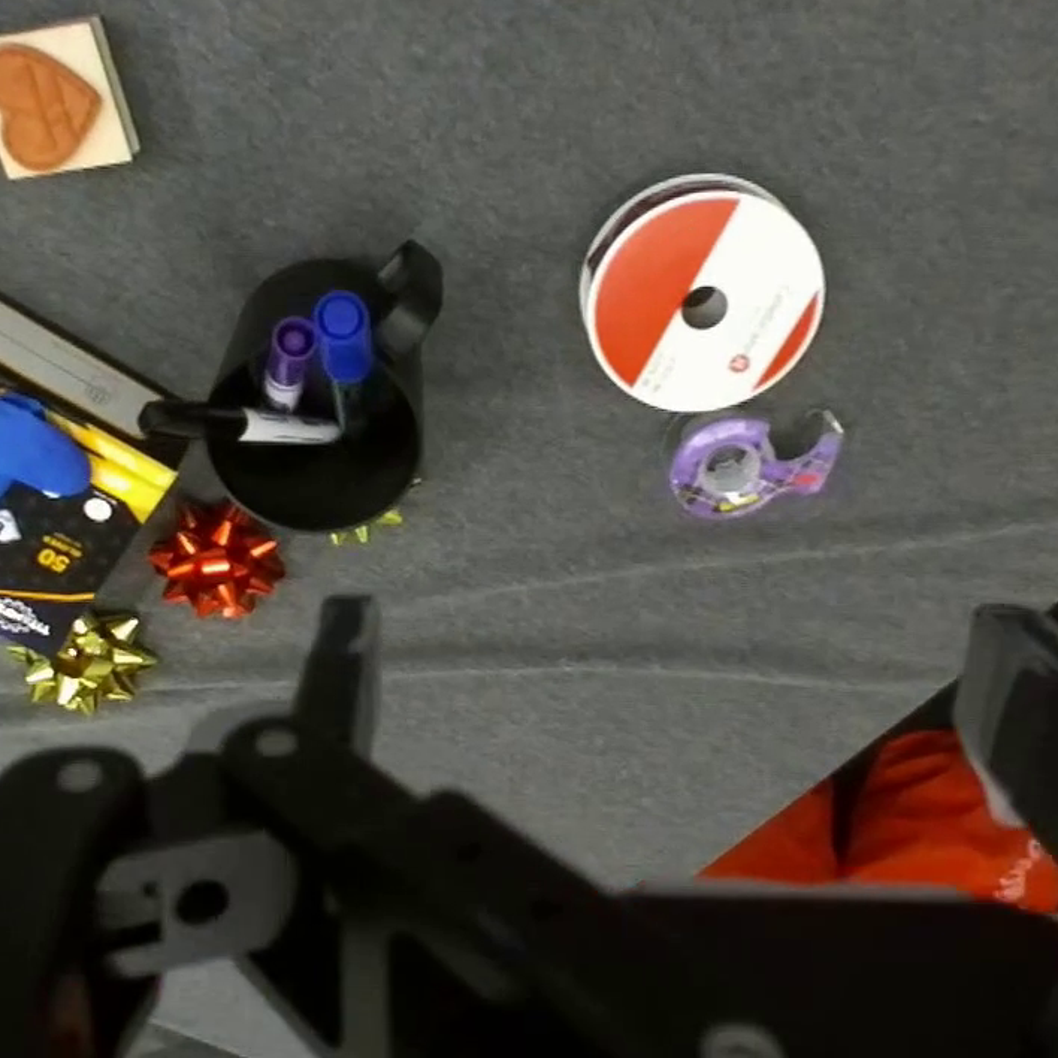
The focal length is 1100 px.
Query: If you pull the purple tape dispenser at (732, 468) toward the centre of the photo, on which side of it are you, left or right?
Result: left
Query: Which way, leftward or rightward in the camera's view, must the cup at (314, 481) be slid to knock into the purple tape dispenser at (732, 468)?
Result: rightward
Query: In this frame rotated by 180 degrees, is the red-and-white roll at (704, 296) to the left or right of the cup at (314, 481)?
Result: left
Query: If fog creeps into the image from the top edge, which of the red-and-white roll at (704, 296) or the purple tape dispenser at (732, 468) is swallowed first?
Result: the red-and-white roll
